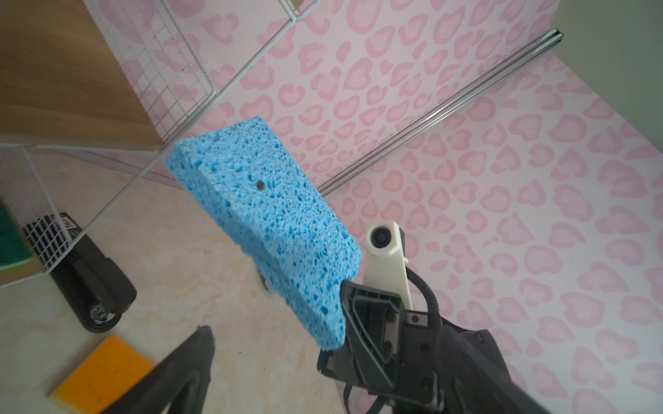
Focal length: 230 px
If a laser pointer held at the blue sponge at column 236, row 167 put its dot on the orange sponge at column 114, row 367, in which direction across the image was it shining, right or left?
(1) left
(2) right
(1)
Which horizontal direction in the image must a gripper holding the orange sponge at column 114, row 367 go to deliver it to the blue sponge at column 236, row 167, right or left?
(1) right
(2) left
(1)
